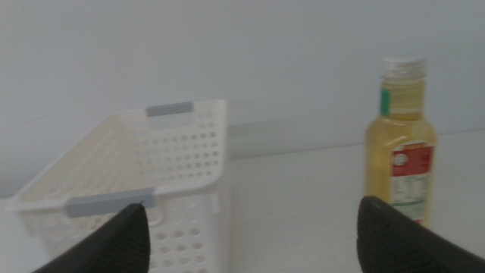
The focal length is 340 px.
[request] If the dustbin and the juice bottle at [401, 143] swapped places, which one would move rightward in the picture, the dustbin or the juice bottle at [401, 143]?
[reply] The dustbin.
[request] If the photo were cut vertically halfway between the dustbin and the juice bottle at [401, 143], would the dustbin be on the right or left piece?
[reply] Left.
